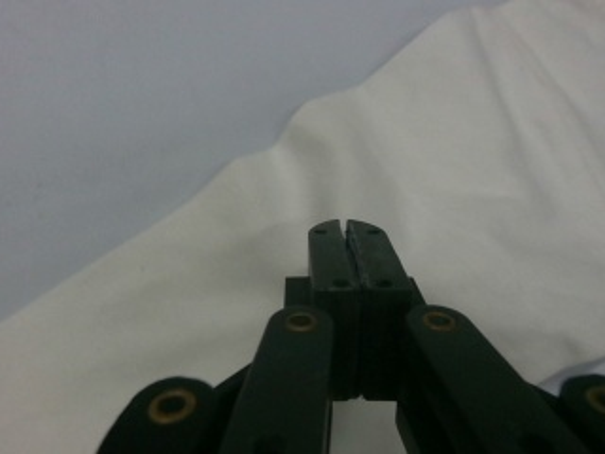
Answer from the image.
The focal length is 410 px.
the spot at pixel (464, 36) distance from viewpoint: 17.0 centimeters
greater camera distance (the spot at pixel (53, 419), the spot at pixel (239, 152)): The spot at pixel (239, 152)
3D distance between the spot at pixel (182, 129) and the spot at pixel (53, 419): 9.4 centimeters
